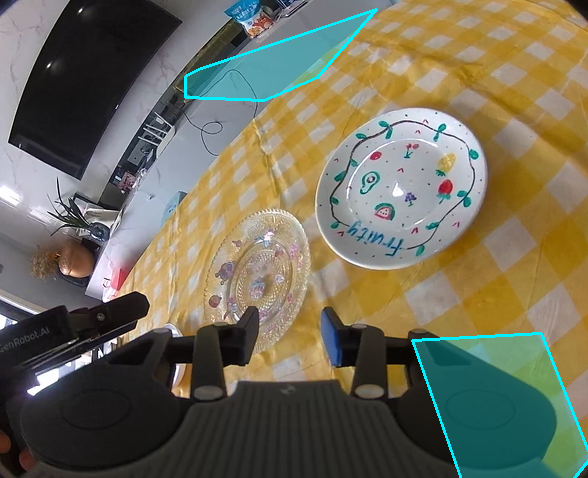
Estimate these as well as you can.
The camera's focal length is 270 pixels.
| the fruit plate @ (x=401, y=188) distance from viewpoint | 194mm |
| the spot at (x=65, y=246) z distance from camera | 1727mm |
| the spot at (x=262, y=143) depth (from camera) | 371mm |
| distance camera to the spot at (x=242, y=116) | 1340mm |
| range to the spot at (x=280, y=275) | 250mm |
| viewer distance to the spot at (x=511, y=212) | 135mm |
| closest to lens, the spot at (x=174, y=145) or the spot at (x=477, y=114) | the spot at (x=477, y=114) |
